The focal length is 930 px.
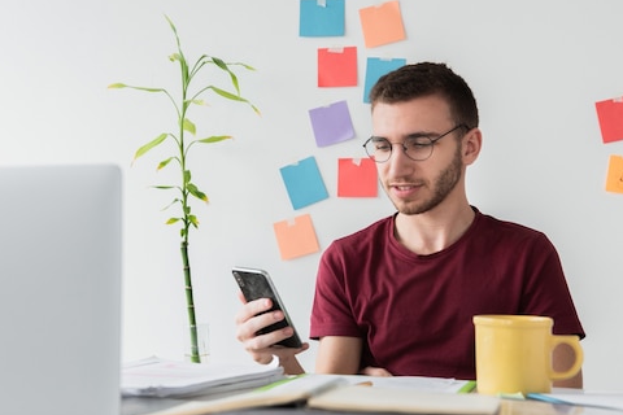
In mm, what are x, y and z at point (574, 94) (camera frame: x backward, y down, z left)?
(-2542, -307, -709)

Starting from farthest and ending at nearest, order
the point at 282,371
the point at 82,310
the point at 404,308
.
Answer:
1. the point at 404,308
2. the point at 282,371
3. the point at 82,310

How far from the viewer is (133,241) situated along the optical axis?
2870mm

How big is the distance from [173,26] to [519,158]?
108 cm

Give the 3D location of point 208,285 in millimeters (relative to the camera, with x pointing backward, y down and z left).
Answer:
(-2792, 236, 310)

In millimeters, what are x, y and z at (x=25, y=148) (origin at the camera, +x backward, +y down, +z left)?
(-2951, -188, 912)

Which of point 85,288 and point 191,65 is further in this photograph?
point 191,65

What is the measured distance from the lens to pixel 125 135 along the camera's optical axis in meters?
2.86

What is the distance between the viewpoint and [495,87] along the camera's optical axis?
2585mm

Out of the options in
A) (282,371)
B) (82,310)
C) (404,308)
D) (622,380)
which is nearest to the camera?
(82,310)

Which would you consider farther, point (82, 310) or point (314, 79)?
point (314, 79)

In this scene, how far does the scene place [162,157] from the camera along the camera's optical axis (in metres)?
2.82

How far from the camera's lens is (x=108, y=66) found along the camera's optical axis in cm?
289

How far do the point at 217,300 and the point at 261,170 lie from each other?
413 millimetres

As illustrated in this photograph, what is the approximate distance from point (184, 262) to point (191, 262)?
0.17 meters

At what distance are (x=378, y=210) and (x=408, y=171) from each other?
2.46ft

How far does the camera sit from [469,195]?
8.50 ft

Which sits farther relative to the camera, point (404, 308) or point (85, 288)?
point (404, 308)

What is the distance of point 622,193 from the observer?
250 centimetres

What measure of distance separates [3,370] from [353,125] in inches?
75.2

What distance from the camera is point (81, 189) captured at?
0.82 m

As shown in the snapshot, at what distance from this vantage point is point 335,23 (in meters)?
2.69

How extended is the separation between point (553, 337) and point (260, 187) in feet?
5.50
